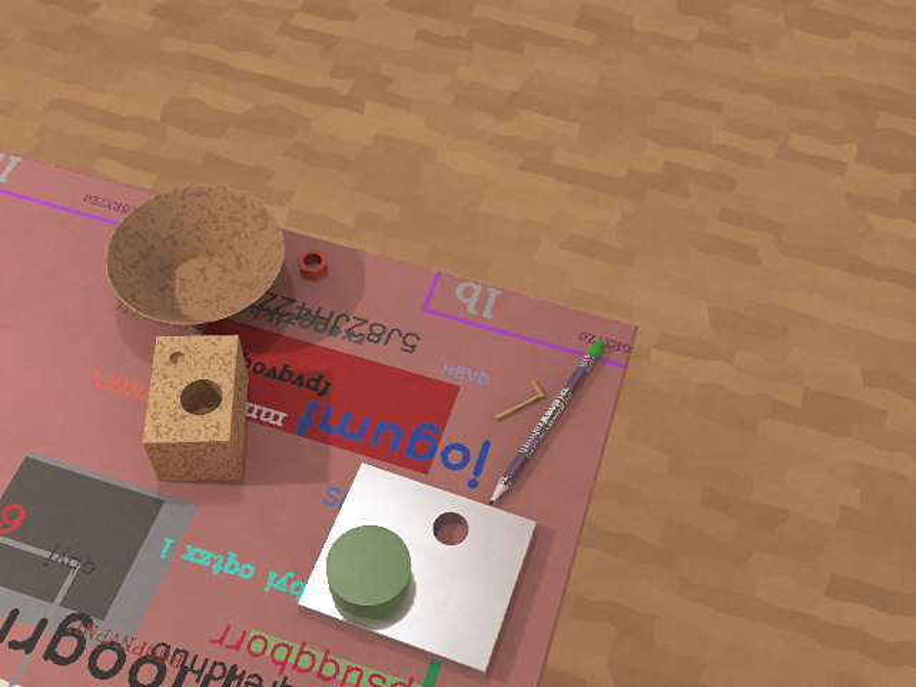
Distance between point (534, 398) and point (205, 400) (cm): 21.3 centimetres
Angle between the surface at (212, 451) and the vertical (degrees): 0°
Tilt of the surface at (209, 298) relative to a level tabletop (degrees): 0°
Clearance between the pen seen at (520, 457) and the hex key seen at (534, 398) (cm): 0.7 centimetres
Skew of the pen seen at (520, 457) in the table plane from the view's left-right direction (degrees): 57°
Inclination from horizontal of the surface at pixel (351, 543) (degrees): 0°
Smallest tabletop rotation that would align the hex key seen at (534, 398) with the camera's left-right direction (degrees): 31°
